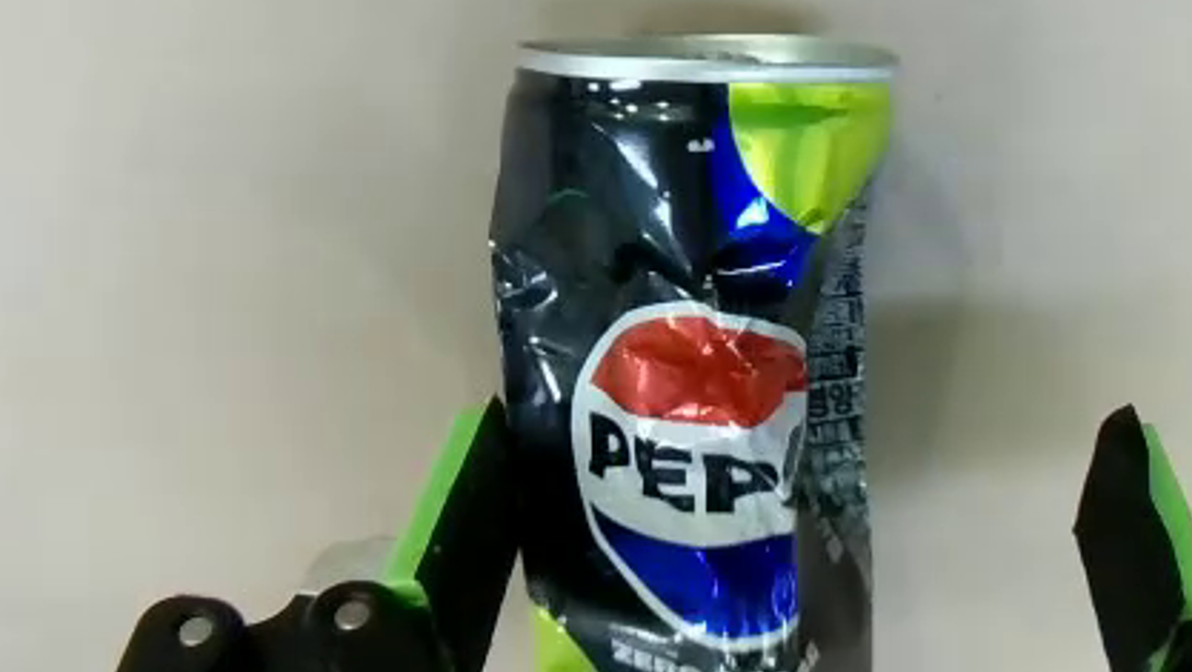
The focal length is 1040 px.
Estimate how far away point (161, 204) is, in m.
0.164
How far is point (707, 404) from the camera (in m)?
0.121
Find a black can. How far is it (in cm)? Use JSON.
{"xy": [681, 201], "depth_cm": 11.9}
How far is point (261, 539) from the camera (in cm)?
17.7
